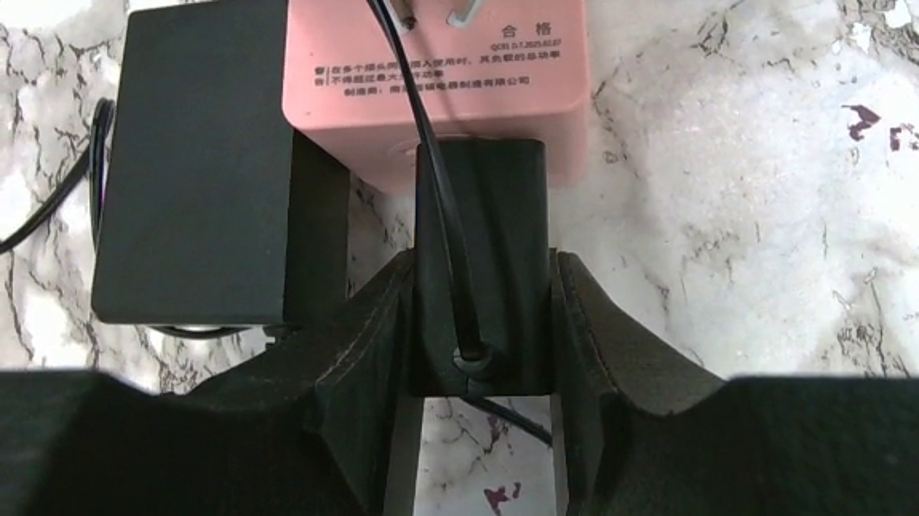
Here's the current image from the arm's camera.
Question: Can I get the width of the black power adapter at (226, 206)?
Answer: Something like 0.046 meters.

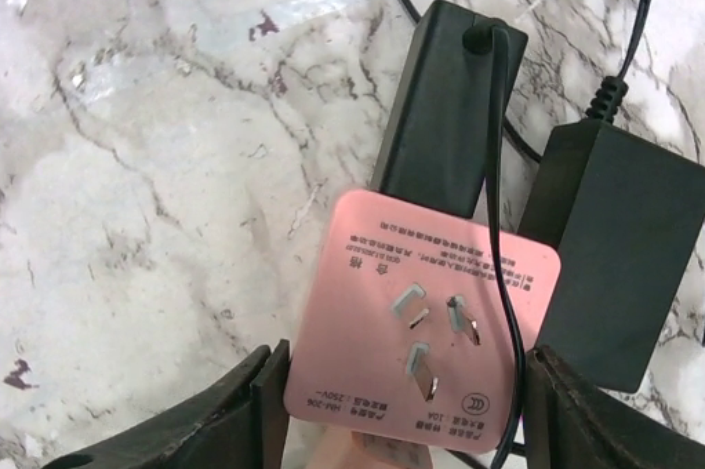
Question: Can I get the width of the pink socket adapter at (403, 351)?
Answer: Something like 0.053 meters.

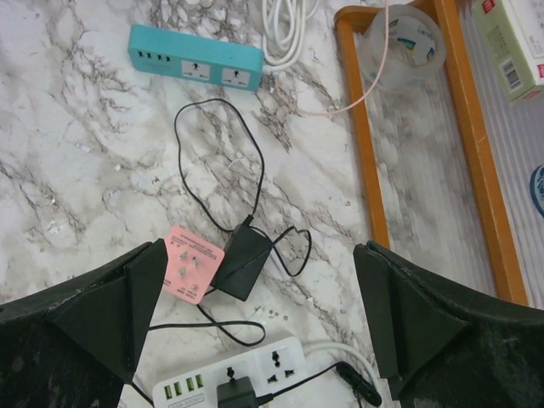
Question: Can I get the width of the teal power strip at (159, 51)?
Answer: Something like 0.053 meters.

